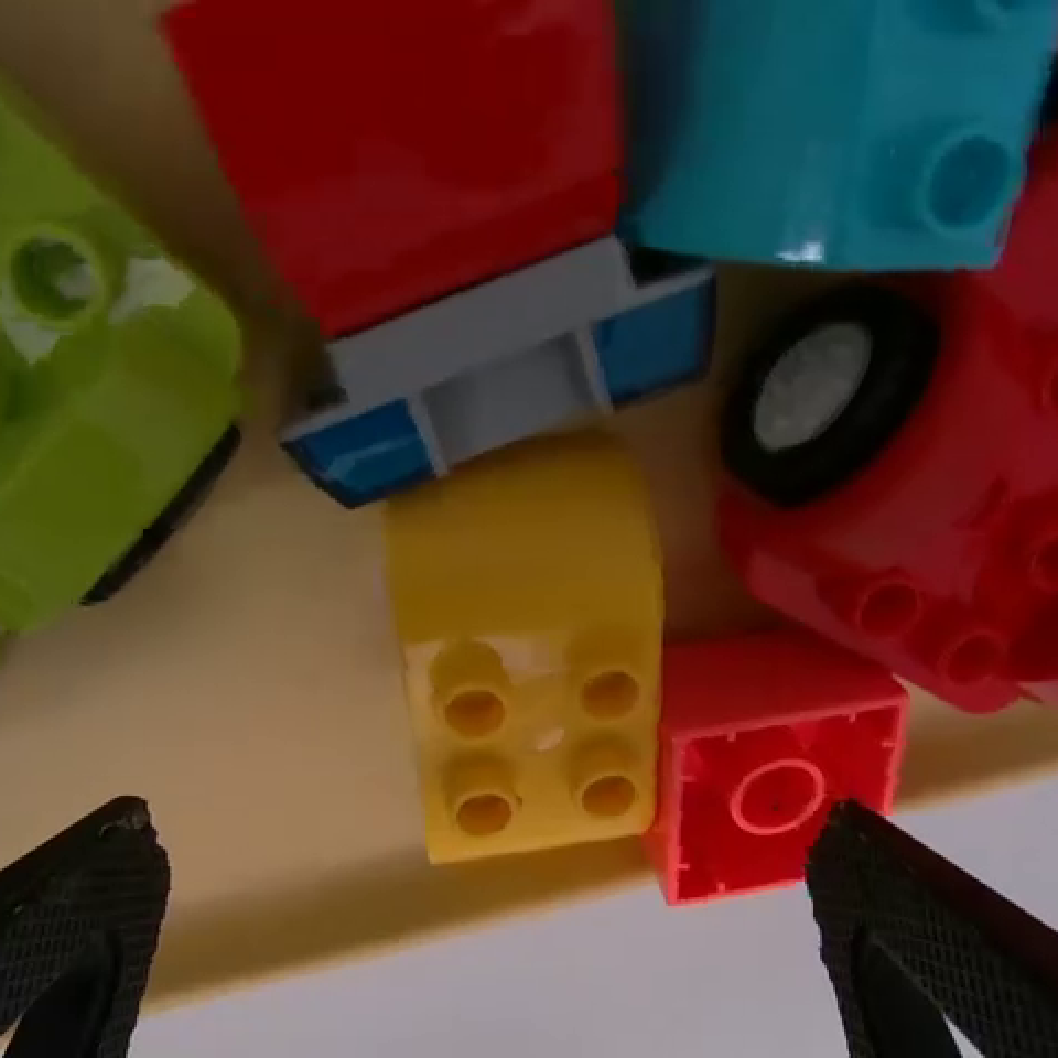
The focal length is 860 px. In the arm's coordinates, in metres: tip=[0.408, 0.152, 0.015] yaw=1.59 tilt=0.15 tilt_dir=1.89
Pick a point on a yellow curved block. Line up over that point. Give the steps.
Yellow curved block: at (530, 649)
Spot straight below the gripper: (467, 764)
Offset right in the image ≈ 0.008 m
Offset up in the image ≈ 0.016 m
Image right, in the arm's axes = (cos(yaw), sin(yaw)) = (cos(1.59), sin(1.59)) = (-0.019, 1.000)
Image up, in the arm's axes = (-sin(yaw), cos(yaw)) = (-1.000, -0.019)
Move = offset right · image right + offset up · image up = 0.008 · (-0.019, 1.000) + 0.016 · (-1.000, -0.019) = (-0.016, 0.008) m
Goal = tip + move = (0.408, 0.152) + (-0.016, 0.008) = (0.392, 0.160) m
Length of the move = √((-0.016)² + 0.008²) = 0.018 m
Lined up before the move (within 0.02 m)? 0.018 < 0.02, so yes
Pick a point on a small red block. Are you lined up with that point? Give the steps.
Small red block: at (779, 768)
Spot straight below the gripper: (467, 764)
Offset right in the image ≈ 0.043 m
Offset up in the image ≈ -0.006 m
Image right, in the arm's axes = (cos(yaw), sin(yaw)) = (cos(1.59), sin(1.59)) = (-0.019, 1.000)
Image up, in the arm's axes = (-sin(yaw), cos(yaw)) = (-1.000, -0.019)
Move = offset right · image right + offset up · image up = 0.043 · (-0.019, 1.000) + (-0.006) · (-1.000, -0.019) = (0.005, 0.043) m
Goal = tip + move = (0.408, 0.152) + (0.005, 0.043) = (0.413, 0.195) m
Length of the move = √(0.005² + 0.043²) = 0.043 m
Lined up (within 0.02 m)? 0.043 ≥ 0.02, so no
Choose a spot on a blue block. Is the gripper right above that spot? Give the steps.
Blue block: at (858, 135)
Spot straight below the gripper: (467, 764)
Offset right in the image ≈ 0.033 m
Offset up in the image ≈ 0.071 m
Image right, in the arm's axes = (cos(yaw), sin(yaw)) = (cos(1.59), sin(1.59)) = (-0.019, 1.000)
Image up, in the arm's axes = (-sin(yaw), cos(yaw)) = (-1.000, -0.019)
Move = offset right · image right + offset up · image up = 0.033 · (-0.019, 1.000) + 0.071 · (-1.000, -0.019) = (-0.072, 0.032) m
Goal = tip + move = (0.408, 0.152) + (-0.072, 0.032) = (0.336, 0.184) m
Length of the move = √((-0.072)² + 0.032²) = 0.079 m
Lined up (within 0.02 m)? 0.079 ≥ 0.02, so no
